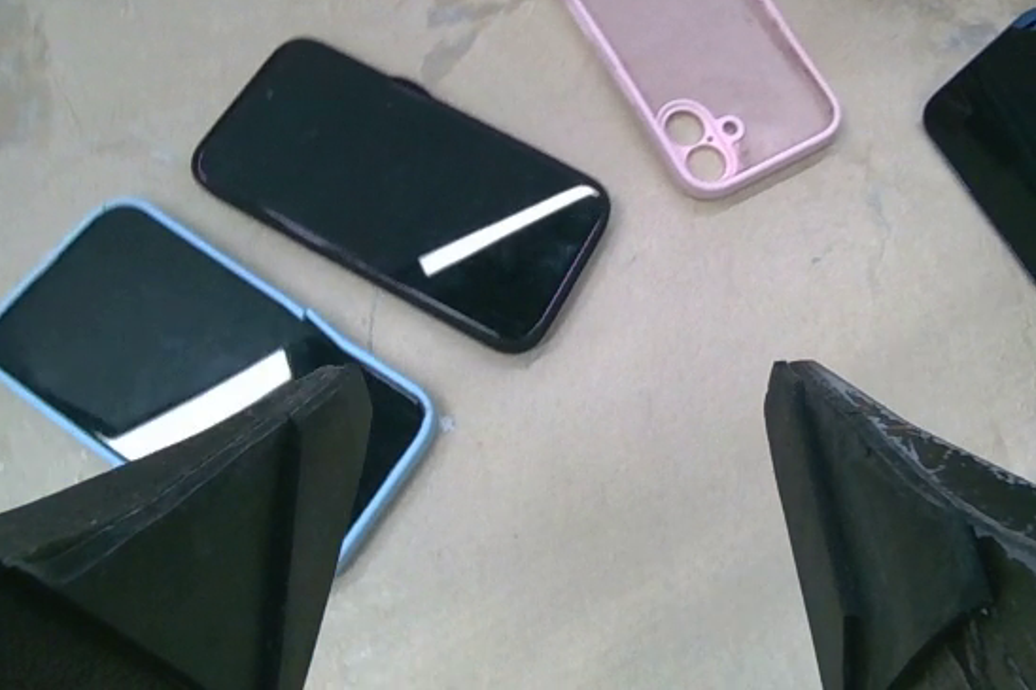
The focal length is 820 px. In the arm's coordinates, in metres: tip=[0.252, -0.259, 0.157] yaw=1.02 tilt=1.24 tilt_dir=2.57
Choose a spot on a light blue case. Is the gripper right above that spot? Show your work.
Light blue case: at (159, 324)
Spot straight below the gripper: (562, 483)
Gap right in the image ≈ -0.140 m
Gap up in the image ≈ 0.049 m
Image right, in the arm's axes = (cos(yaw), sin(yaw)) = (cos(1.02), sin(1.02)) = (0.523, 0.852)
Image up, in the arm's axes = (-sin(yaw), cos(yaw)) = (-0.852, 0.523)
Move = gap right · image right + gap up · image up = -0.140 · (0.523, 0.852) + 0.049 · (-0.852, 0.523) = (-0.115, -0.094) m
Goal = tip + move = (0.252, -0.259) + (-0.115, -0.094) = (0.137, -0.353) m
Distance to move = √((-0.115)² + (-0.094)²) = 0.149 m
Lined up (within 0.02 m)? 0.149 ≥ 0.02, so no
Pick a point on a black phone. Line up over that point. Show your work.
Black phone: at (401, 193)
Spot straight below the gripper: (562, 483)
Gap right in the image ≈ -0.063 m
Gap up in the image ≈ 0.102 m
Image right, in the arm's axes = (cos(yaw), sin(yaw)) = (cos(1.02), sin(1.02)) = (0.523, 0.852)
Image up, in the arm's axes = (-sin(yaw), cos(yaw)) = (-0.852, 0.523)
Move = gap right · image right + gap up · image up = -0.063 · (0.523, 0.852) + 0.102 · (-0.852, 0.523) = (-0.120, 0.000) m
Goal = tip + move = (0.252, -0.259) + (-0.120, 0.000) = (0.132, -0.259) m
Distance to move = √((-0.120)² + 0.000²) = 0.120 m
Lined up to begin with (within 0.02 m)? 0.120 ≥ 0.02, so no
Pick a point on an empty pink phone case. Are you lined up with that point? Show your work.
Empty pink phone case: at (685, 33)
Spot straight below the gripper: (562, 483)
Gap right in the image ≈ 0.047 m
Gap up in the image ≈ 0.185 m
Image right, in the arm's axes = (cos(yaw), sin(yaw)) = (cos(1.02), sin(1.02)) = (0.523, 0.852)
Image up, in the arm's axes = (-sin(yaw), cos(yaw)) = (-0.852, 0.523)
Move = gap right · image right + gap up · image up = 0.047 · (0.523, 0.852) + 0.185 · (-0.852, 0.523) = (-0.133, 0.137) m
Goal = tip + move = (0.252, -0.259) + (-0.133, 0.137) = (0.119, -0.122) m
Distance to move = √((-0.133)² + 0.137²) = 0.191 m
Lined up (within 0.02 m)? 0.191 ≥ 0.02, so no
